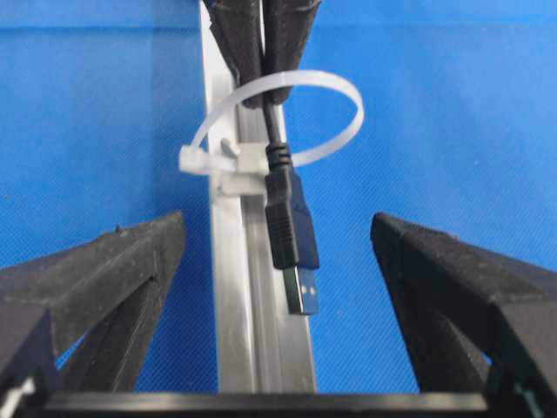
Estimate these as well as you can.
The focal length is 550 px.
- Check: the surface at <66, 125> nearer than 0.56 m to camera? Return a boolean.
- true
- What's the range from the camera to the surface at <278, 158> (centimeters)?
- 16.1 cm
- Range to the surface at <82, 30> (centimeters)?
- 25.8 cm
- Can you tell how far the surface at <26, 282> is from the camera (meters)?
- 0.089 m
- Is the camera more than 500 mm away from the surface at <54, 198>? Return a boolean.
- false
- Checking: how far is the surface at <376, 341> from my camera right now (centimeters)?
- 19.8 cm
